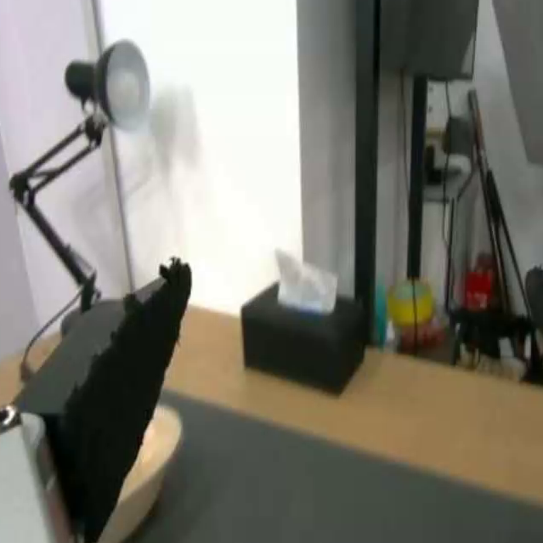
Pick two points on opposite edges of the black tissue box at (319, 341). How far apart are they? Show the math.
True size ≈ 22.7 cm
Edge pixels: (242, 326), (364, 350)
Size in pixels = sqrt((364 - 242)^2 + (350 - 326)^2) = 124 px
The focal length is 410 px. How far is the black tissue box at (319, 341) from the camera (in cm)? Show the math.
Depth = focal length * true size / size in pixels = 410 * 22.7 / 124 = 75.1 cm
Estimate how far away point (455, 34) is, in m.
1.122
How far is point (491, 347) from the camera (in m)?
2.084
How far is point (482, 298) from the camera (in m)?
2.579
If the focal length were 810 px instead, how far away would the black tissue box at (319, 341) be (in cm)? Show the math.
Depth = focal length * true size / size in pixels = 810 * 22.7 / 124 = 148.3 cm
